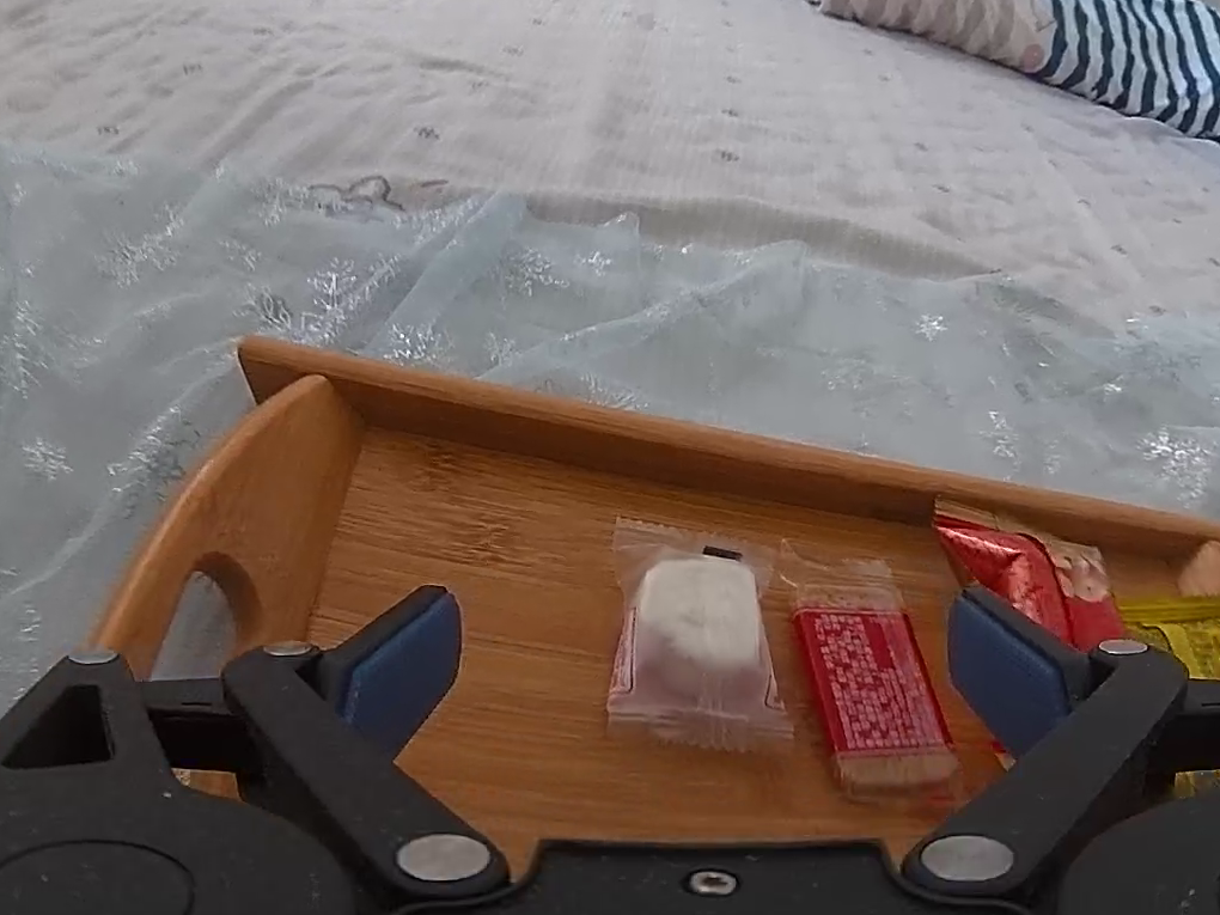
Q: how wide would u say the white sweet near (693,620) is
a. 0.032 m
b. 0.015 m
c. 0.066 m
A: a
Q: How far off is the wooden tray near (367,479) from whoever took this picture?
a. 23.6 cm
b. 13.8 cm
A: a
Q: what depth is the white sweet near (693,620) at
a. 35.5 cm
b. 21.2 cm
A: b
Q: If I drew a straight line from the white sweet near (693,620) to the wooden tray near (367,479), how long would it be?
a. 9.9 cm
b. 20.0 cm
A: a
